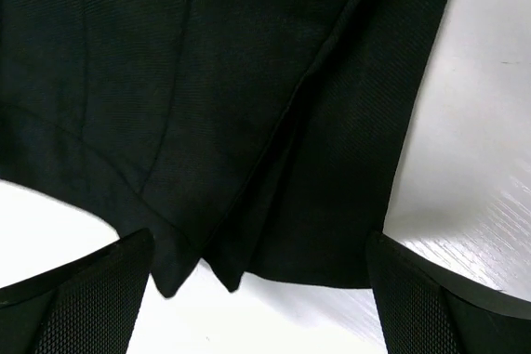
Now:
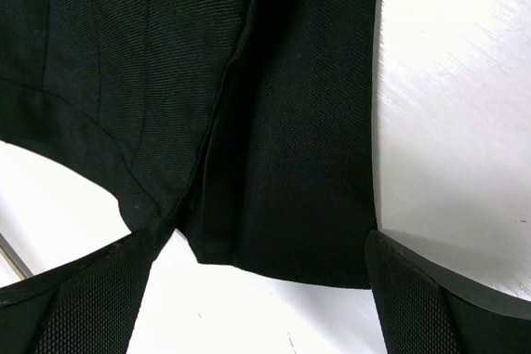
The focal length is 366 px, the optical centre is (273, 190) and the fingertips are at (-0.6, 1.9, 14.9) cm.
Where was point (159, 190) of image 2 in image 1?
[186, 217]
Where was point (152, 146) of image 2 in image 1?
[176, 167]
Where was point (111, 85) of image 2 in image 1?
[107, 94]
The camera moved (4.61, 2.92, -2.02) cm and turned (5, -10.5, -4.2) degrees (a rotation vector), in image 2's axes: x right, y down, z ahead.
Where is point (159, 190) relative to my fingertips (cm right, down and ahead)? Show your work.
In image 1: (186, 217)
Lens distortion: small
Without the rotation = (186, 217) rotated by (-5, 10.5, 4.2) degrees = (251, 244)
Shift in x = 251 - 159 = 92 px
Pixels from centre = 251 - 273 = -22 px
Depth = (focal length * move right - pixels from centre * move ahead) / shift = (366 * 4.61 - (-22) * (-2.02)) / 92 = (1687.26 - 44.44) / 92 = 1642.82 / 92 = 17.9 cm
Right of the camera = (x - centre x) * depth / focal length = (159 - 273) * 17.9 / 366 = -5.6 cm
Down from the camera = (y - centre y) * depth / focal length = (190 - 190) * 17.9 / 366 = 0.0 cm
Offset = (right, down, depth) - fingertips = (-5.6, 0.0, 17.9) - (-0.6, 1.9, 14.9) = (-5.0, -1.9, 3.0) cm
Between the fingers? no
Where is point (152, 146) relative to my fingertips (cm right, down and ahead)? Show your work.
In image 1: (176, 167)
Lens distortion: small
Without the rotation = (176, 167) rotated by (-5, 10.5, 4.2) degrees = (246, 195)
Shift in x = 246 - 152 = 94 px
Pixels from centre = 246 - 273 = -27 px
Depth = (focal length * move right - pixels from centre * move ahead) / shift = (366 * 4.61 - (-27) * (-2.02)) / 94 = (1687.26 - 54.54) / 94 = 1632.72 / 94 = 17.4 cm
Right of the camera = (x - centre x) * depth / focal length = (152 - 273) * 17.4 / 366 = -5.8 cm
Down from the camera = (y - centre y) * depth / focal length = (146 - 190) * 17.4 / 366 = -2.1 cm
Offset = (right, down, depth) - fingertips = (-5.8, -2.1, 17.4) - (-0.6, 1.9, 14.9) = (-5.2, -4.0, 2.5) cm
Between the fingers? no
